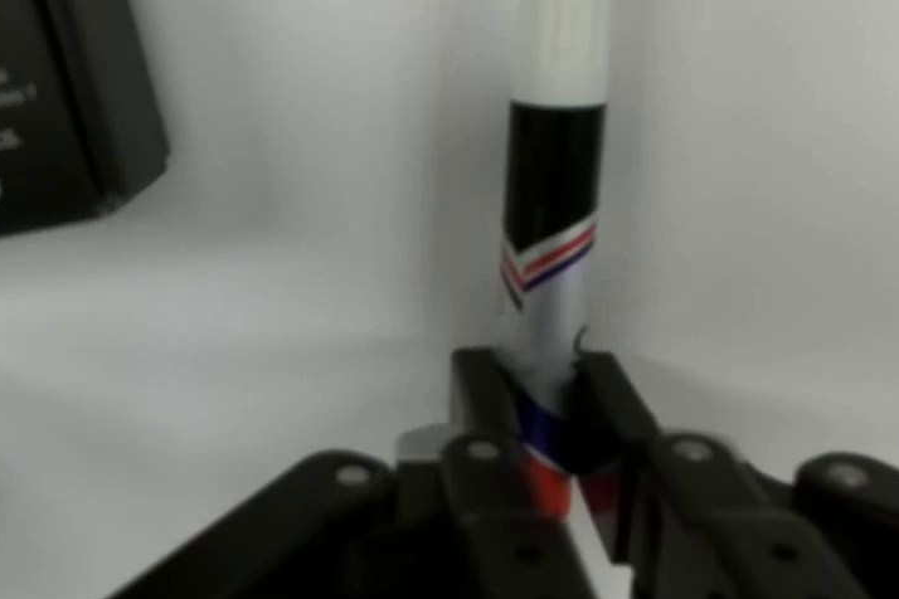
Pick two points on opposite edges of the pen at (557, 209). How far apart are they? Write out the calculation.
True size ≈ 1.5 cm
Endpoints: (505, 206), (596, 212)
Size in pixels = sqrt((596 - 505)^2 + (212 - 206)^2) = 91 px
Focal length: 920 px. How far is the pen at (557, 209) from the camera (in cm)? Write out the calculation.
Depth = focal length * true size / size in pixels = 920 * 1.5 / 91 = 15.2 cm
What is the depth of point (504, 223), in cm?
15.7
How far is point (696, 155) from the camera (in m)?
0.162
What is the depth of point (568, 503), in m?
0.170
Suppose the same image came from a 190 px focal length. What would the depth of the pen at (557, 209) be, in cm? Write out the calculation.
Depth = focal length * true size / size in pixels = 190 * 1.5 / 91 = 3.1 cm
